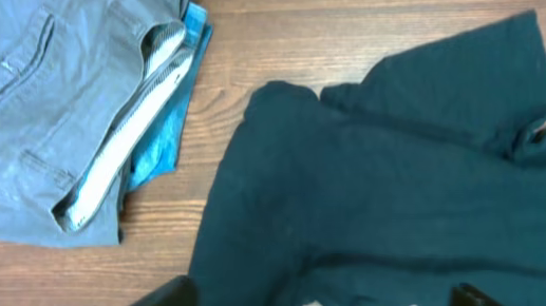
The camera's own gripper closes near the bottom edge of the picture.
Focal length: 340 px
<question>How far are the gripper fingertips from the black garment located at <398, 192>, in mm?</question>
<answer>About 296 mm</answer>
<question>Which way must you shift to be aligned with the cloth located at <156, 150>: left or right?</question>
<answer>Left</answer>
<question>the depth at the cloth located at <156, 150>, in mm?</question>
<answer>About 353 mm</answer>
